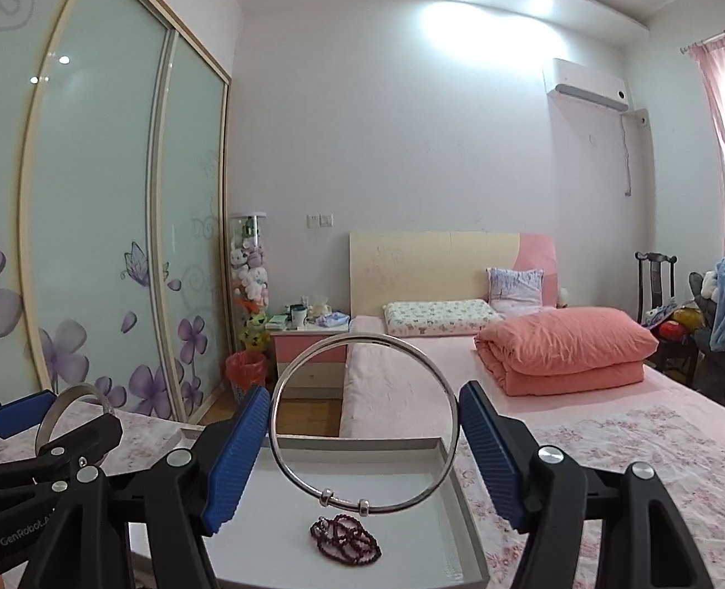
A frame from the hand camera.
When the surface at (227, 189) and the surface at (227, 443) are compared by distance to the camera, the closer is the surface at (227, 443).
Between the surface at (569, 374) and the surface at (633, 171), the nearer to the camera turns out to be the surface at (569, 374).
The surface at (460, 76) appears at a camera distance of 2.1 m.
